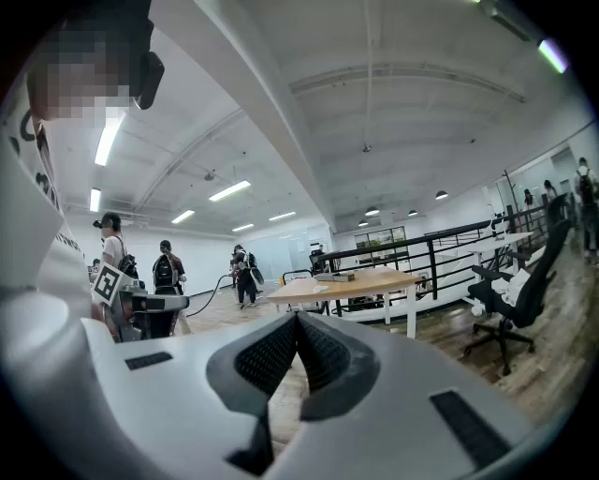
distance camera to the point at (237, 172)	375 cm
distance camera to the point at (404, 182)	521 cm
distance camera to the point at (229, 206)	576 cm
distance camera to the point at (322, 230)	608 cm
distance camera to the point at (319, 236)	606 cm
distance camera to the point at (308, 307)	224 cm
